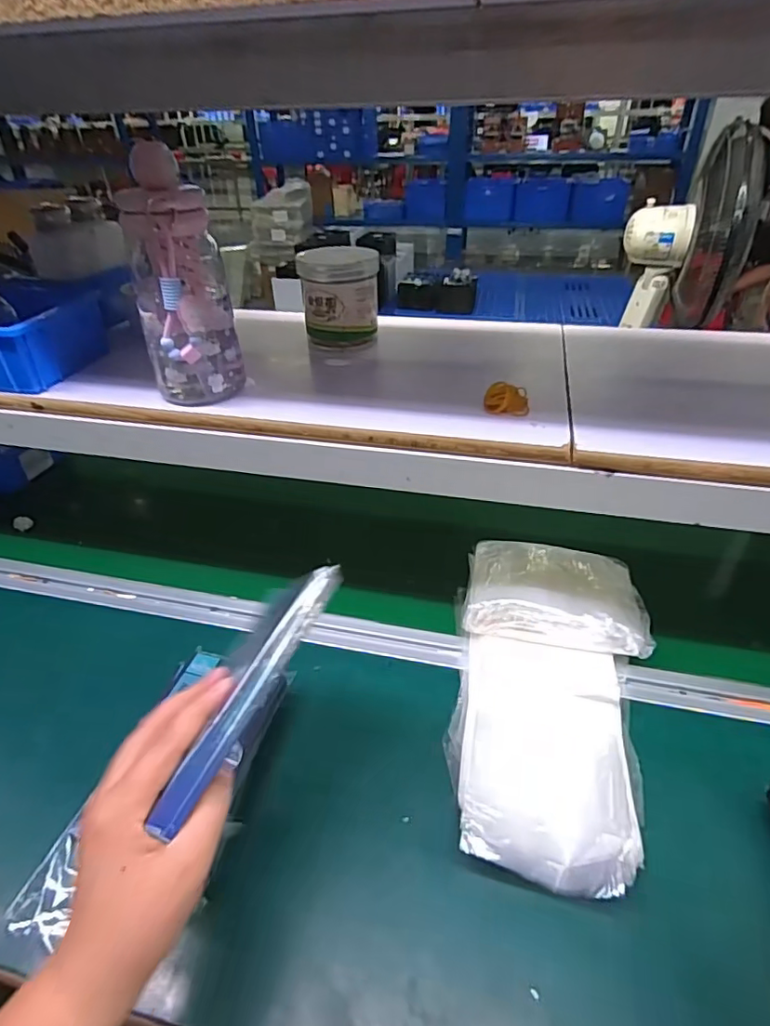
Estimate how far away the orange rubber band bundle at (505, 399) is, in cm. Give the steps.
Endpoints: (483, 399), (528, 399)
True size ≈ 3.8 cm
Size in pixels = 528 - 483 = 45 px
Focal length ≈ 530 px
Distance from the camera = focal length * true size / size in pixels = 530 * 3.8 / 45 = 44.8 cm
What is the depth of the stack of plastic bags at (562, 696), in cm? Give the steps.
Endpoints: (557, 546), (541, 887)
True size ≈ 30.9 cm
Size in pixels = sqrt((557 - 541)^2 + (887 - 546)^2) = 341 px
Distance from the camera = focal length * true size / size in pixels = 530 * 30.9 / 341 = 48.0 cm
